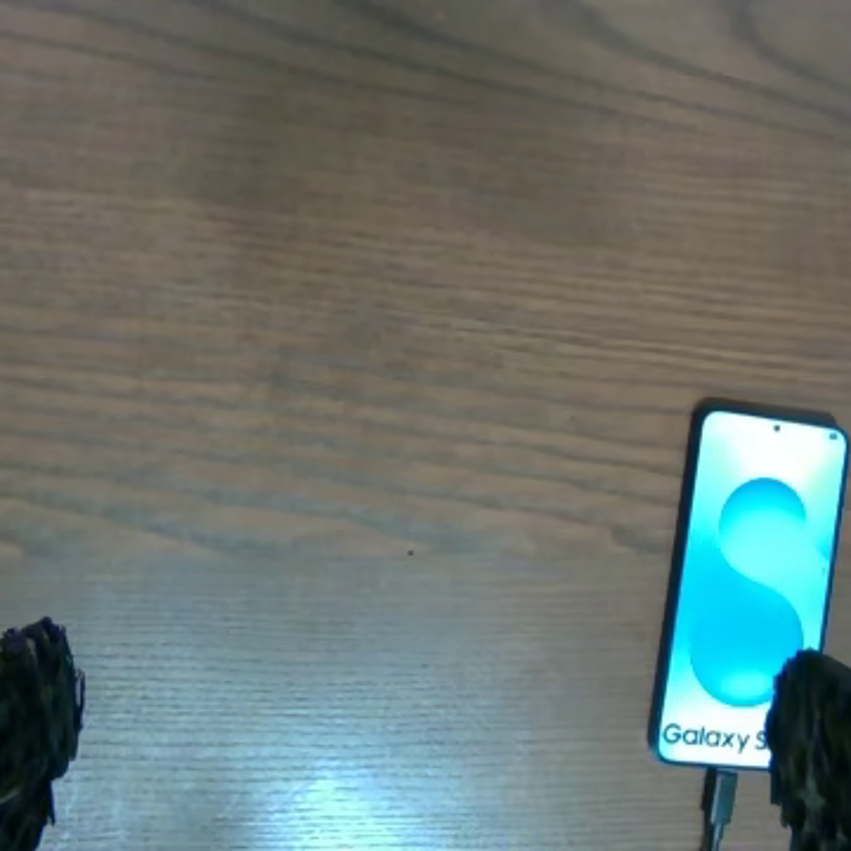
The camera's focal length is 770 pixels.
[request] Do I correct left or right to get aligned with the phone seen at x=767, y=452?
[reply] Right.
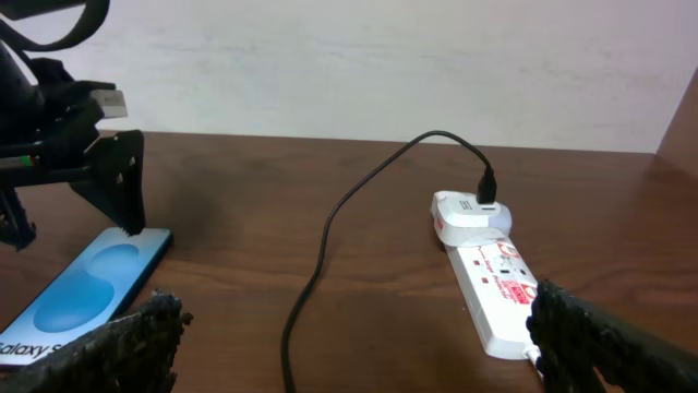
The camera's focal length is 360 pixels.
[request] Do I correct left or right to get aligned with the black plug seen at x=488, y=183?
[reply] Right.
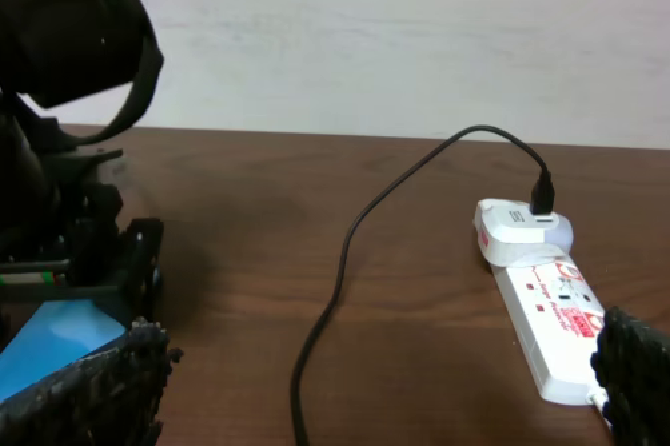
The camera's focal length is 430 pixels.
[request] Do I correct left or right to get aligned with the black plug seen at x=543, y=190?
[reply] Right.
